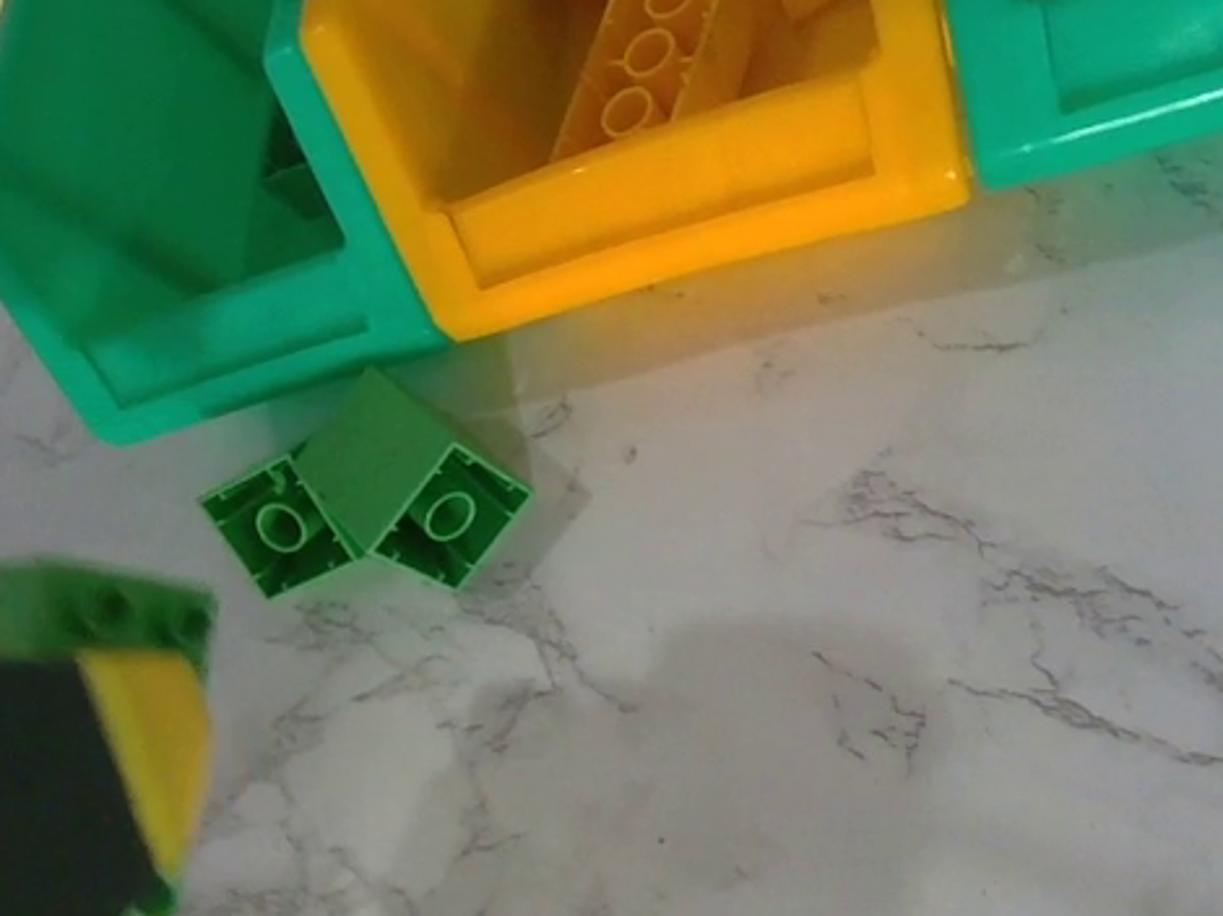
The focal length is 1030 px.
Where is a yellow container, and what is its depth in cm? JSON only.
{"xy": [451, 66], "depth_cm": 23.6}
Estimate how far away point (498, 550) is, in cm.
24.9
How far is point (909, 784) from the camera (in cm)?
19.1
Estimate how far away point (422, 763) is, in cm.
24.1
